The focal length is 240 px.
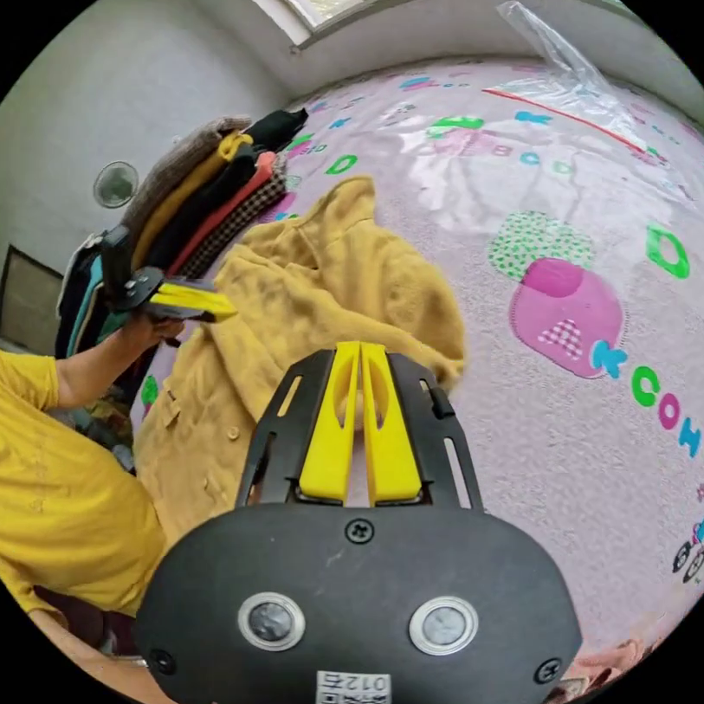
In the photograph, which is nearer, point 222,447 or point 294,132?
point 222,447

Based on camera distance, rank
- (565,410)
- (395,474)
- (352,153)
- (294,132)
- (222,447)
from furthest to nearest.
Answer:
(294,132) → (352,153) → (222,447) → (565,410) → (395,474)

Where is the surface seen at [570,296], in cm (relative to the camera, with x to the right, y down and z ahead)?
(27.2, -6.5, 22.2)

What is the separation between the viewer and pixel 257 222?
0.664 meters

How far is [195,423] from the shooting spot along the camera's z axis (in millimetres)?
462

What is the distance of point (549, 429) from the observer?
0.657 feet

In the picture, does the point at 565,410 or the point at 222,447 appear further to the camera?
the point at 222,447

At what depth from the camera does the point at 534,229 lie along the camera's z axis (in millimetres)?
265

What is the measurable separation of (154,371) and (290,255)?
71.2 centimetres

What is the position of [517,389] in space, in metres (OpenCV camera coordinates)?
(0.184, 0.043, 0.231)

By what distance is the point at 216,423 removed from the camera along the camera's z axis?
42.0cm

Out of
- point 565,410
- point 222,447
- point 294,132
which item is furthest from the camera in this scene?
point 294,132

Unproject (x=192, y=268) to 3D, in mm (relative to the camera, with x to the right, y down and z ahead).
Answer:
(-584, -300, 738)

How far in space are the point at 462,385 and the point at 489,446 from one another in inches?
3.00

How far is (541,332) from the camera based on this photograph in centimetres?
23.3

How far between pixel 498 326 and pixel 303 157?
3.041 feet

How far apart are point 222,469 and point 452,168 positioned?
73.2 centimetres

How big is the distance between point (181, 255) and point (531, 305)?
97.6 centimetres

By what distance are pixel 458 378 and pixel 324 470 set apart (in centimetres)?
24.4

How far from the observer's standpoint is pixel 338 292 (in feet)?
1.122

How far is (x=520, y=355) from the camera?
0.240 metres

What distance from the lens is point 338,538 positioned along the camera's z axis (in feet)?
0.144

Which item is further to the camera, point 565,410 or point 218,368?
point 218,368
